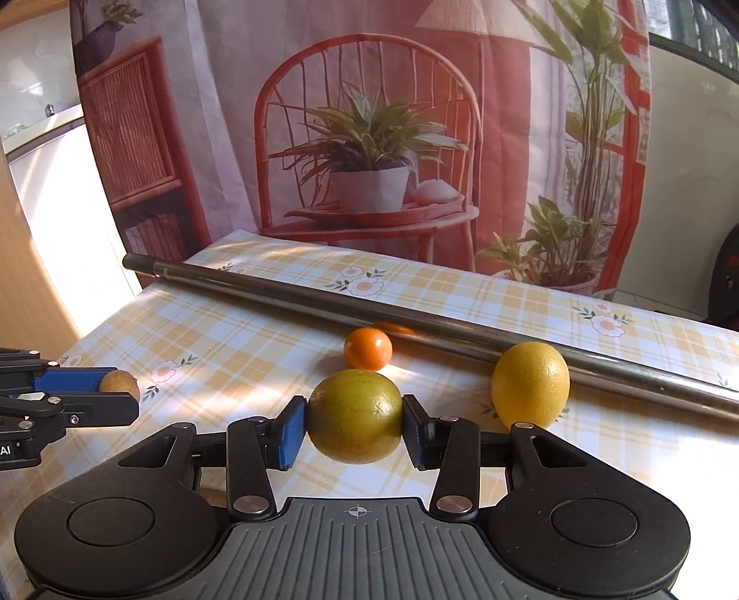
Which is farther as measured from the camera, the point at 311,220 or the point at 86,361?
the point at 311,220

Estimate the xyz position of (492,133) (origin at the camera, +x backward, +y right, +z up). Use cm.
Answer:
(-53.7, 25.8, 35.4)

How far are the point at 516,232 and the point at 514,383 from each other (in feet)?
1.93

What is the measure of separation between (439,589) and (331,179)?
61.5 cm

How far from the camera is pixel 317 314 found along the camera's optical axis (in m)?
0.33

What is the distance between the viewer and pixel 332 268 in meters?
0.42

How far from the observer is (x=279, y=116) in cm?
49.4

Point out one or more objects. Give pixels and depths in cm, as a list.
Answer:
- greenish-yellow citrus (354, 417): 12.6 cm
- long metal pole (324, 305): 32.0 cm
- small mandarin (368, 349): 26.0 cm
- yellow lemon (530, 384): 19.0 cm

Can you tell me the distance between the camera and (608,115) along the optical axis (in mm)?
488

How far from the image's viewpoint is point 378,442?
0.13m

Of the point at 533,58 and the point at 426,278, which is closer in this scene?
the point at 426,278

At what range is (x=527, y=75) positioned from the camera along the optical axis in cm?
45.8

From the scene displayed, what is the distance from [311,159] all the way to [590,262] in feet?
2.27

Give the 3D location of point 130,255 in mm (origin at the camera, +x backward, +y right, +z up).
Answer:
(-505, -393, 119)

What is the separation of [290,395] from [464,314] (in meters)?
0.18

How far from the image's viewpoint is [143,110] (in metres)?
0.44

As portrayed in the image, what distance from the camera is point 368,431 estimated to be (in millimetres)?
125

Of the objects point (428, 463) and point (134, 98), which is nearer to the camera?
point (428, 463)
